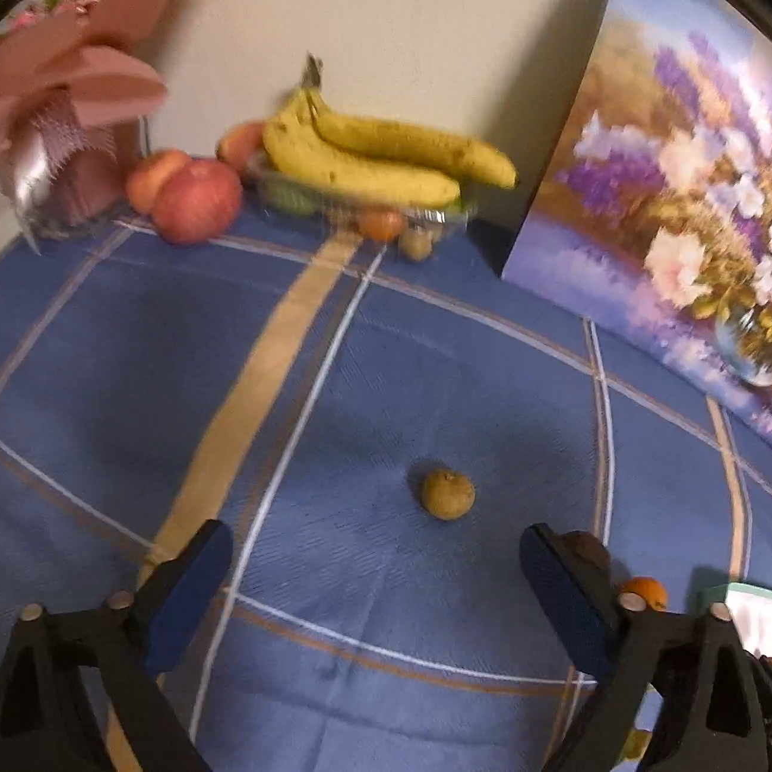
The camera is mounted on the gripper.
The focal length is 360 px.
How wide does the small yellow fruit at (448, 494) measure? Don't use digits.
three centimetres
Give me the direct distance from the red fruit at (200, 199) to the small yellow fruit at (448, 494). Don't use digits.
twenty-six centimetres
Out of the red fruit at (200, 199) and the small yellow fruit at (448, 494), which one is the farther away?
the red fruit
